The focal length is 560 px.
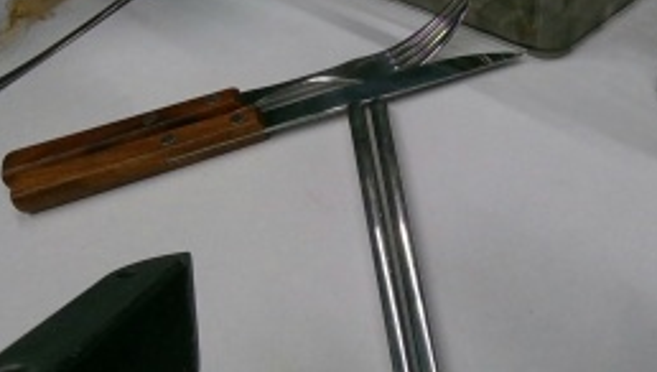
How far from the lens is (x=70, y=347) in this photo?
0.07m

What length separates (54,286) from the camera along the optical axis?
0.636 ft

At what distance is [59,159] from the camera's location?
0.760 feet

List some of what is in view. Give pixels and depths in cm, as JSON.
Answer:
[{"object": "fork", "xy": [418, 47], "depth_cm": 24.0}]

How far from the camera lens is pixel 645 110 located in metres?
0.19

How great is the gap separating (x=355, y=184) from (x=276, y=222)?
0.03 meters

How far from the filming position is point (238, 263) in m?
0.18

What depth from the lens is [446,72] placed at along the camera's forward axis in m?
0.22

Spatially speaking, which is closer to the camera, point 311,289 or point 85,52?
point 311,289

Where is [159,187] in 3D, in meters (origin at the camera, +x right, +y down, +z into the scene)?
(-0.063, 0.001, 0.220)

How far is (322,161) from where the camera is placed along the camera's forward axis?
0.679 ft

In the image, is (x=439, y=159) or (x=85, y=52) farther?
(x=85, y=52)

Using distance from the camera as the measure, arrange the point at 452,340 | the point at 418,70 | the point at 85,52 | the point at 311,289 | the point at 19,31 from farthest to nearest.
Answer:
the point at 19,31, the point at 85,52, the point at 418,70, the point at 311,289, the point at 452,340

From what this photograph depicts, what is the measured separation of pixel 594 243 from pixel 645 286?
19mm

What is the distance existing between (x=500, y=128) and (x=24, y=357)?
0.556 feet

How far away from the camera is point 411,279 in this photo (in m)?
0.16

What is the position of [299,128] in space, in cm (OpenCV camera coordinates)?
(-1.1, -2.2, 22.6)

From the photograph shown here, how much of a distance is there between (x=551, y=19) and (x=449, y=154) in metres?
0.07
